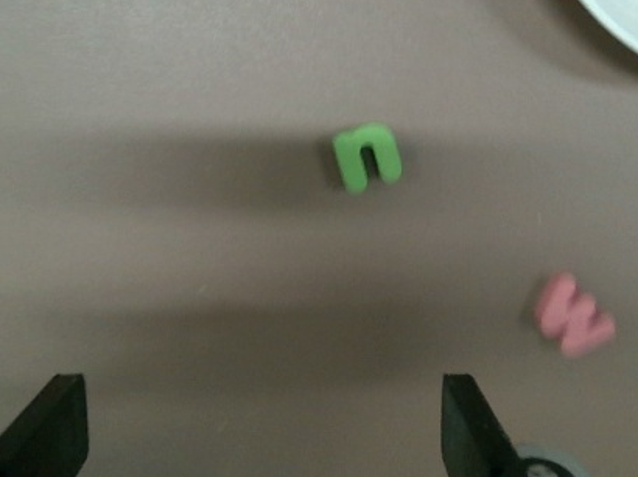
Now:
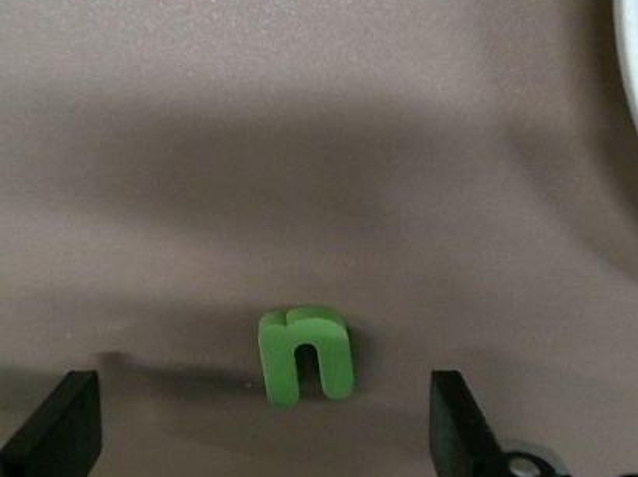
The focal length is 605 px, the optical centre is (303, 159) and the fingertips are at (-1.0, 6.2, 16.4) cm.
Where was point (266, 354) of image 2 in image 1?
[342, 152]
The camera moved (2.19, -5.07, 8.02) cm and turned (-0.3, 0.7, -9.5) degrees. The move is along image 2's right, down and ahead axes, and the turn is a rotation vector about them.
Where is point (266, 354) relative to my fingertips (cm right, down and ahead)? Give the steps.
In image 1: (342, 152)
Lens distortion: small
With the camera's turn undone = (342, 152) rotated by (0.3, -0.7, 9.5) degrees = (336, 155)
Parallax in y = 155 - 354 = -199 px
Pixels from centre = 155 - 159 = -4 px
Depth = (focal length * move down - pixels from centre * move ahead) / parallax = (605 * (-5.07) - (-4) * 8.02) / (-199) = (-3067.35 - (-32.08)) / (-199) = -3035.27 / (-199) = 15.3 cm
Right of the camera = (x - centre x) * depth / focal length = (266 - 303) * 15.3 / 605 = -0.9 cm
Down from the camera = (y - centre y) * depth / focal length = (354 - 159) * 15.3 / 605 = 4.9 cm
From the fingertips = (right, down, depth) - fingertips = (-0.9, 4.9, 15.3) - (-1.0, 6.2, 16.4) = (0.1, -1.3, -1.1) cm
Between the fingers? maybe
